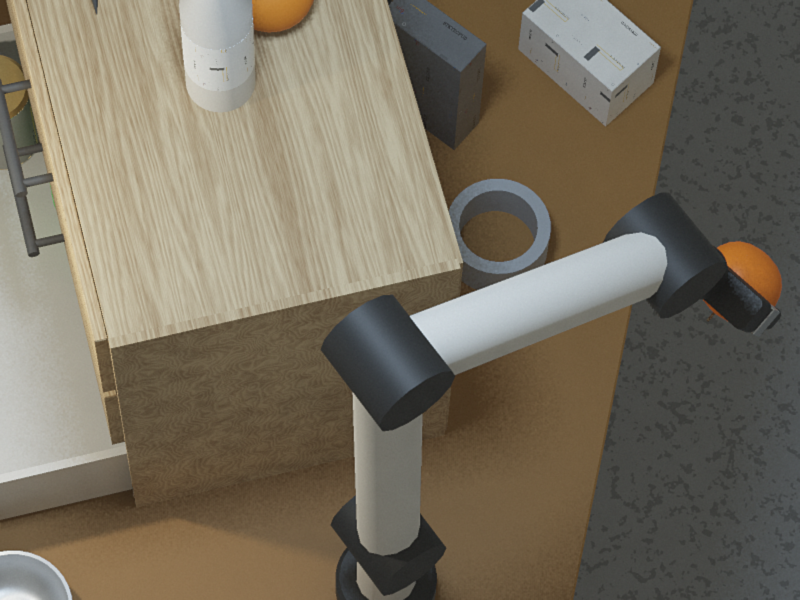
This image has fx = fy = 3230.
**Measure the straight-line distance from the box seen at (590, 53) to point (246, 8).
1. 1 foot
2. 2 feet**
2. 2 feet

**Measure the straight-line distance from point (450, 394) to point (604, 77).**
1 foot

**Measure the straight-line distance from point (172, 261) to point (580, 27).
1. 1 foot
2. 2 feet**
2. 2 feet

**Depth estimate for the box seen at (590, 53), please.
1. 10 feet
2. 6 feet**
1. 10 feet

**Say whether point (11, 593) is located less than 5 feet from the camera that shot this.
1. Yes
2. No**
2. No

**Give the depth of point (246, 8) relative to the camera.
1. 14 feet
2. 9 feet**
2. 9 feet

